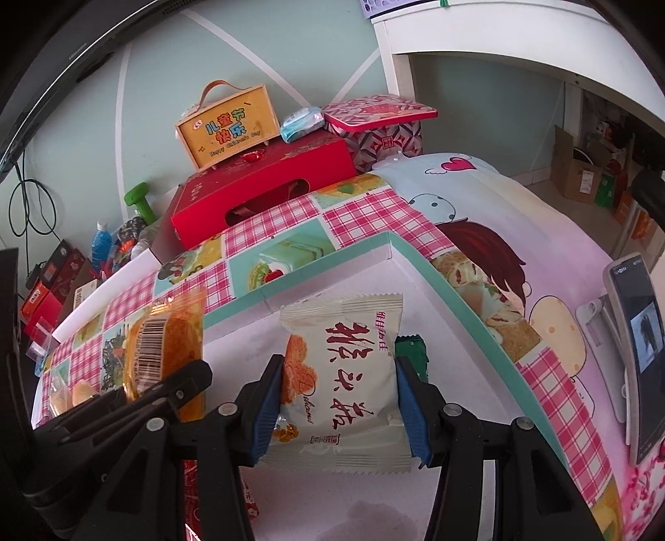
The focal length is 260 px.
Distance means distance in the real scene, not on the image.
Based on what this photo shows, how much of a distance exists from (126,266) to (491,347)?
490 mm

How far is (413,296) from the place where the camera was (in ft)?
0.646

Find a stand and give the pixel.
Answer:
[604, 347]

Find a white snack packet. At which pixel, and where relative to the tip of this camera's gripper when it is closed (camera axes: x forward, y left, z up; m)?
(353,333), offset (-0.013, -0.006, 0.018)

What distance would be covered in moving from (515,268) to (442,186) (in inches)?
5.80

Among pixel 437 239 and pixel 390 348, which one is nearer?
pixel 390 348

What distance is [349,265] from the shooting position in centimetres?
22.0

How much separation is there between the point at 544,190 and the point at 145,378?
1575 millimetres

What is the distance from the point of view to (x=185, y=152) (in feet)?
1.571

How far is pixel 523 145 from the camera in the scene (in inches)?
30.59

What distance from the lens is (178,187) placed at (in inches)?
20.60

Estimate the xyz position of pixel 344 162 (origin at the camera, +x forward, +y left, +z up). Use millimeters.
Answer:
(402, -12, 226)

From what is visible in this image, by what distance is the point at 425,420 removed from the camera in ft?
0.235

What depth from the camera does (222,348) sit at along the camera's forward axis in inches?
8.29

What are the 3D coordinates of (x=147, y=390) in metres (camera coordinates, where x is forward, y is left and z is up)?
(0.100, 0.100, -0.051)

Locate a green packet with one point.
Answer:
(412,350)

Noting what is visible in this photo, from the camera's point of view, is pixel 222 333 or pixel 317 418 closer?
pixel 317 418

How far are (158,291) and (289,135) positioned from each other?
1.200ft

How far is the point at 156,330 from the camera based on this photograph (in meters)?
0.122

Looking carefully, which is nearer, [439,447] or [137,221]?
[439,447]

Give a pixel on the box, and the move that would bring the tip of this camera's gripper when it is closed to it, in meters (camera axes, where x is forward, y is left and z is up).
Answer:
[316, 266], offset (0.083, 0.018, 0.059)
